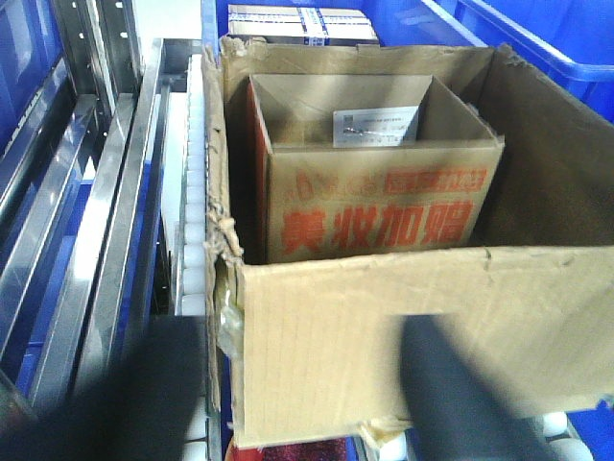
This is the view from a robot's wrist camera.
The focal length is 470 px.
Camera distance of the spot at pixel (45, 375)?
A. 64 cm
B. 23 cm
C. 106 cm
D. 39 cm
D
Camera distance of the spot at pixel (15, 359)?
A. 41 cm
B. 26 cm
A
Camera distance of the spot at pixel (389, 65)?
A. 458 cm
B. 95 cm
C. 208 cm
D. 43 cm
D
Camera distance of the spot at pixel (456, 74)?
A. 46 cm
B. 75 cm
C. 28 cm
A
